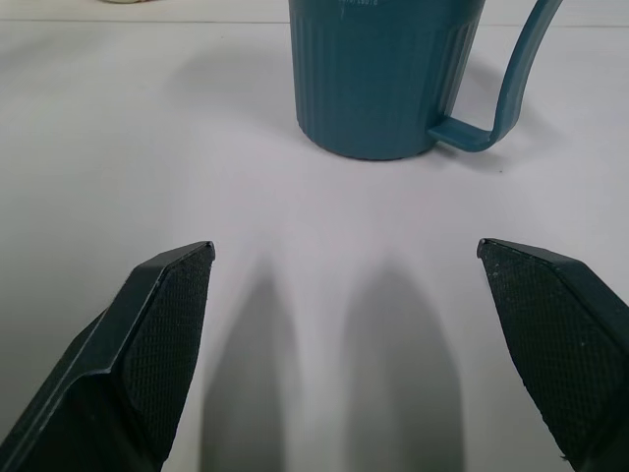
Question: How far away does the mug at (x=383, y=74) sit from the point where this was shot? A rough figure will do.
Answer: 6 inches.

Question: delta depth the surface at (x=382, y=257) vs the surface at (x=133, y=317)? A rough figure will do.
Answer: 3 inches.

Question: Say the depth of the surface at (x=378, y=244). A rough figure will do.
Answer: 6 inches.

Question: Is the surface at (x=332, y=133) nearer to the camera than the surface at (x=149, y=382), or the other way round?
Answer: The surface at (x=149, y=382).

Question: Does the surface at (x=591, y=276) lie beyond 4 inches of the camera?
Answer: No.

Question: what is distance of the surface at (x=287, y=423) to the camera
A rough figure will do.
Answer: 4 inches.

